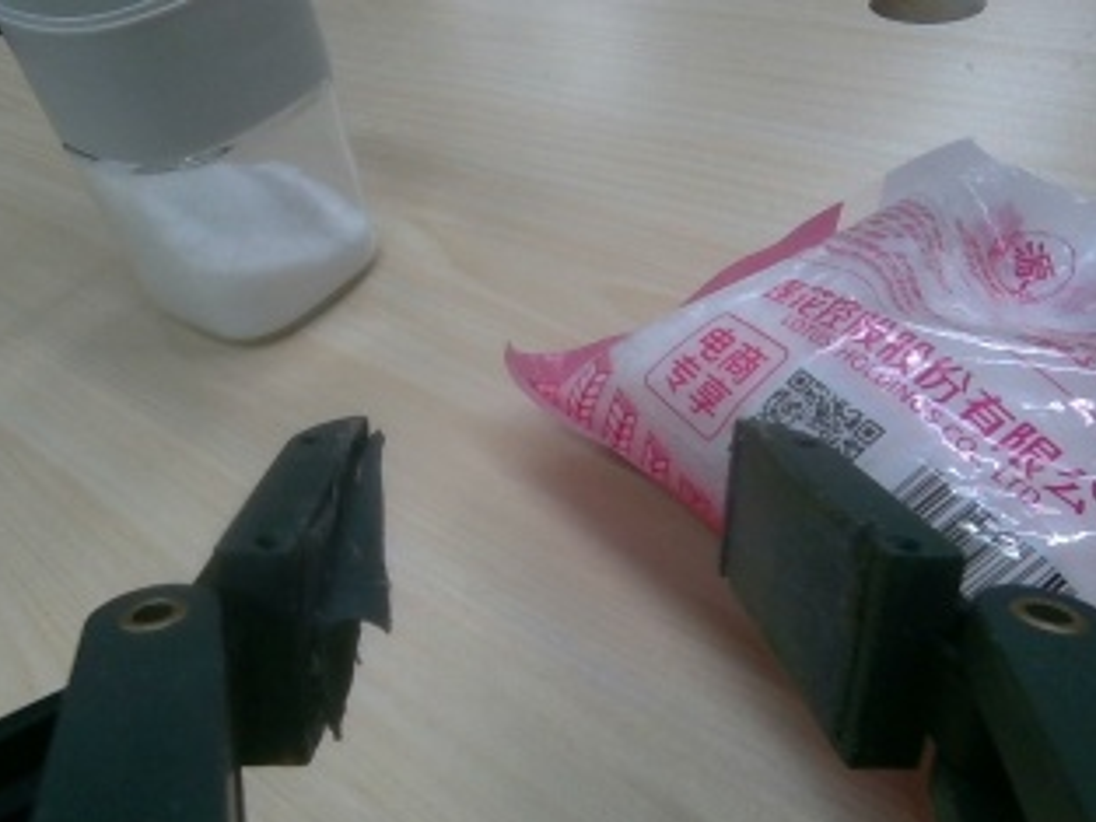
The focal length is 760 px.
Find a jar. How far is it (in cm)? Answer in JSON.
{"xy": [211, 173], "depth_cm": 21.7}
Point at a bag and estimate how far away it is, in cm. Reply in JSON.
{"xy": [964, 369], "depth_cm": 13.1}
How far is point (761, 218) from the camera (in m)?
0.26
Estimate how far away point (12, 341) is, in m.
0.28
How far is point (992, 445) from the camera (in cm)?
12.3
